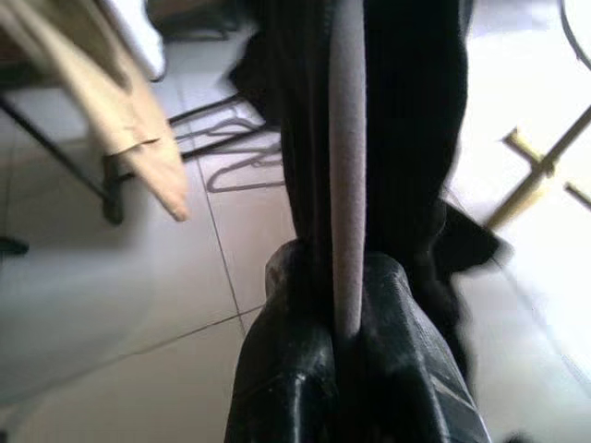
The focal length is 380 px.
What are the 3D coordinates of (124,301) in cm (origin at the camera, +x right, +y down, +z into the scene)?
(-39.3, 17.5, 84.3)

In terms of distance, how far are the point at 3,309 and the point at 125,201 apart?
36.7cm

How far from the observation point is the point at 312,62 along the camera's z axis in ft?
0.20

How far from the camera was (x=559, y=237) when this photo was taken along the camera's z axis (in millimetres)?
828

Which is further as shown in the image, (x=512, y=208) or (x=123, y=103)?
(x=512, y=208)

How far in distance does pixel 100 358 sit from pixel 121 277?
0.590ft

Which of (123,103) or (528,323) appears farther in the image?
(528,323)

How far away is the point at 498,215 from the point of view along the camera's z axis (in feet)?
2.64

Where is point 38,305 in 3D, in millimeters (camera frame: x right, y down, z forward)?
(-603, 187, 861)

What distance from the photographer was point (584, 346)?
72.2 centimetres

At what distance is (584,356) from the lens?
0.71 metres

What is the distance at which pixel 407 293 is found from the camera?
0.07m

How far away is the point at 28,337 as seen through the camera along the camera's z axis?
2.748 feet

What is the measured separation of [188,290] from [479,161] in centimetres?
77.4

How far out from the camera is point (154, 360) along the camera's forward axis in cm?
78.8

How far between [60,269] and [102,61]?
23.05 inches

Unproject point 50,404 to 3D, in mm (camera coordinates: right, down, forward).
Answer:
(-523, 382, 786)

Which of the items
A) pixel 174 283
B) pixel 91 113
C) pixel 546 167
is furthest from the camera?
pixel 174 283

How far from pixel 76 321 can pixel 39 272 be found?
17.3cm

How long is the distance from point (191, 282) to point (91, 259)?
0.870ft

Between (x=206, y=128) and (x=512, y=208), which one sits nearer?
(x=512, y=208)

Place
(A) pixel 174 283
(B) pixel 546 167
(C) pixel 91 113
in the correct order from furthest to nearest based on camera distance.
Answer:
(A) pixel 174 283 → (B) pixel 546 167 → (C) pixel 91 113

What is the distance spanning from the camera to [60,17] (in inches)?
18.13
